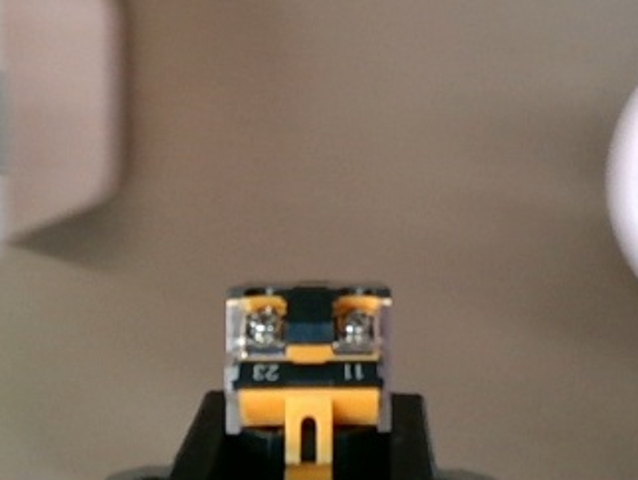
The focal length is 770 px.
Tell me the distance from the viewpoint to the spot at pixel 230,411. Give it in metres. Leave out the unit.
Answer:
0.144
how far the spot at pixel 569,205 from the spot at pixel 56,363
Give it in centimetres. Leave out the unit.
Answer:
48.9
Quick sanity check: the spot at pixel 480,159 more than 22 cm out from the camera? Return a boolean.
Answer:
true
